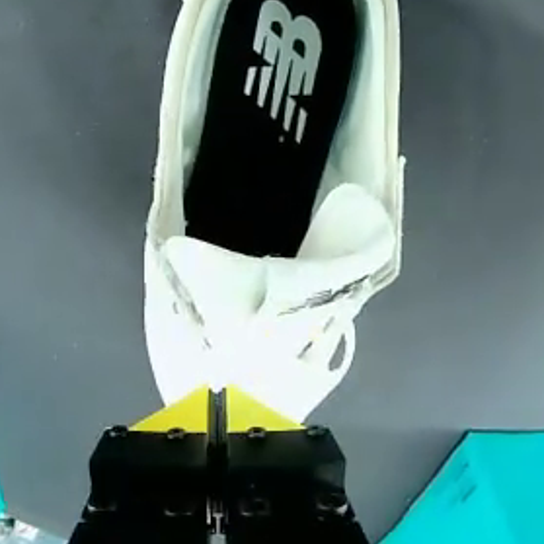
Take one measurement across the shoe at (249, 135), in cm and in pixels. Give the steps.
Real size ≈ 8.1 cm
Opposite edges: (160, 125), (399, 152)
Apparent size = √((399 - 160)² + (152 - 125)²) = 241 px
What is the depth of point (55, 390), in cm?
29.0
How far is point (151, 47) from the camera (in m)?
0.206
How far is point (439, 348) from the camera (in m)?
0.237
